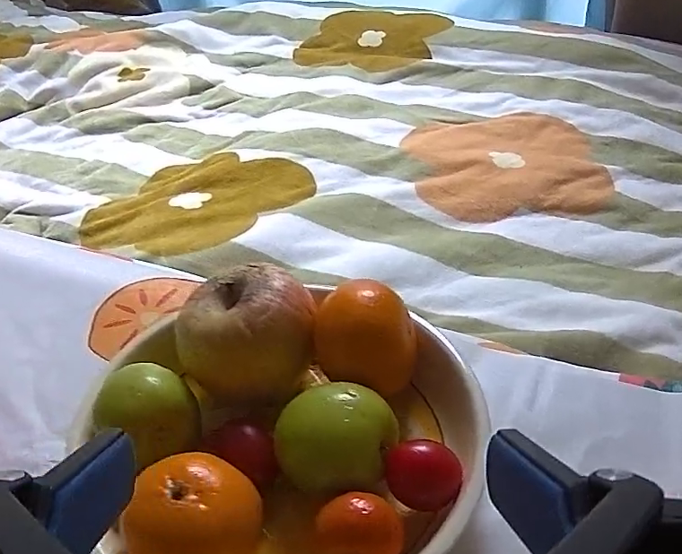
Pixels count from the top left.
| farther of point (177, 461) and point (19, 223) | Point (19, 223). |
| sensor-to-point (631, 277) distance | 0.671 meters. |
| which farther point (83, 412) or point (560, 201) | Point (560, 201). |
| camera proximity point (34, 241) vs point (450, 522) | Point (450, 522). |
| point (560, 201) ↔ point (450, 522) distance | 0.602 meters. |
